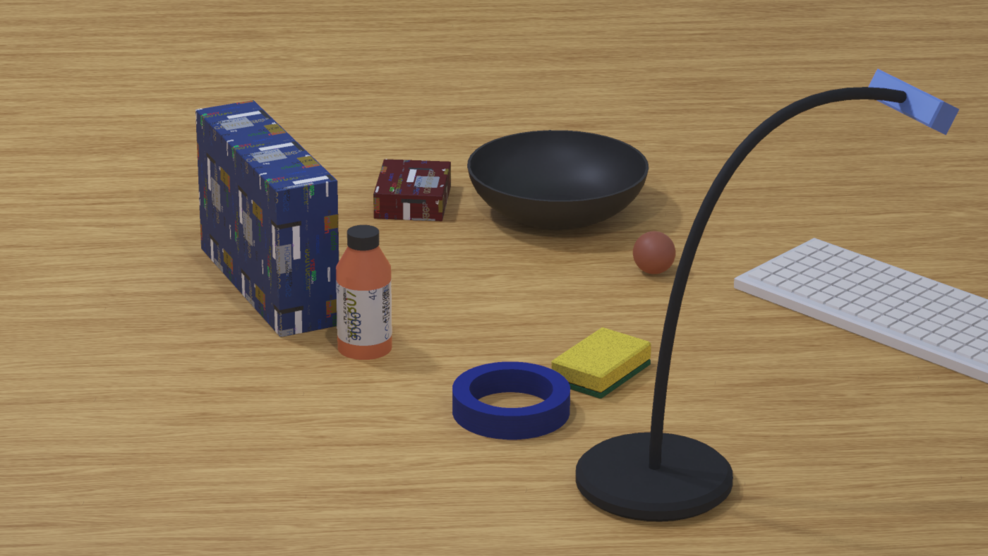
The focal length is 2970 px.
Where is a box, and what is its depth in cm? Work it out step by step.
Position in the image: (412, 190)
Opposite edges: (375, 188), (449, 191)
Size in the image = √((449 − 375)² + (191 − 188)²) = 74 px
Actual size ≈ 7.7 cm
Depth = focal length × actual size ÷ size in the image = 2970 × 7.7 ÷ 74 = 309.0 cm
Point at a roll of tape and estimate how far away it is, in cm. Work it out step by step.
Position in the image: (511, 418)
Opposite edges: (452, 400), (569, 400)
Size in the image = 569 − 452 = 117 px
Actual size ≈ 10.5 cm
Depth = focal length × actual size ÷ size in the image = 2970 × 10.5 ÷ 117 = 266.5 cm
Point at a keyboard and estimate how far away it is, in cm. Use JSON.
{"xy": [878, 304], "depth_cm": 286.5}
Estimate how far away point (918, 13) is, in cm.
364.6
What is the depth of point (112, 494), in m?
2.558
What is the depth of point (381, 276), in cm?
276.1
